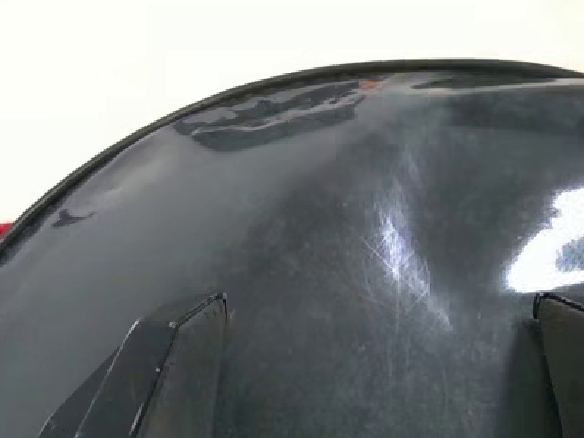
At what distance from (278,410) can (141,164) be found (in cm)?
9.0

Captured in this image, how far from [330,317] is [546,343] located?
0.133ft

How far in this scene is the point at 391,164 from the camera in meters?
0.134

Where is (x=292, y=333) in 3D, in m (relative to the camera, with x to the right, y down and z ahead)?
(0.000, 0.022, 0.111)

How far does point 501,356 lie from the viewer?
0.102 meters

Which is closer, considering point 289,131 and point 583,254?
point 583,254

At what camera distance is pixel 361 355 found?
106 millimetres

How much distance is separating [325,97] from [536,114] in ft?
0.193

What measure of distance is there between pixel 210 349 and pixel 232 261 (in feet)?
0.096

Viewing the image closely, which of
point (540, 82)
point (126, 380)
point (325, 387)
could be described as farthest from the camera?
point (540, 82)

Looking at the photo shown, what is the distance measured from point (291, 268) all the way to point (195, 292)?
21mm

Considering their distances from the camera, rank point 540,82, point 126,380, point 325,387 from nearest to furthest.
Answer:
point 126,380
point 325,387
point 540,82

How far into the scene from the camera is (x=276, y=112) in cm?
16.7

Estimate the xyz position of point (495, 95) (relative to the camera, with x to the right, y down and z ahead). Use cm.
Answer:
(4.9, -3.0, 13.8)

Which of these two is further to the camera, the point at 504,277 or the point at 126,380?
the point at 504,277

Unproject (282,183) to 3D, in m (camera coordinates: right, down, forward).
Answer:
(-0.002, -0.008, 0.139)

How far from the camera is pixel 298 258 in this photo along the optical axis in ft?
0.405

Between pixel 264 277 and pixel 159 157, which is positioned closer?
pixel 264 277

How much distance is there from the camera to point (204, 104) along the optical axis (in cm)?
18.5

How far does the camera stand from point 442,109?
140 millimetres

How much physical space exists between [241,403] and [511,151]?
8.1 centimetres

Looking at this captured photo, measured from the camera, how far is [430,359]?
0.338ft

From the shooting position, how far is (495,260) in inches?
4.54
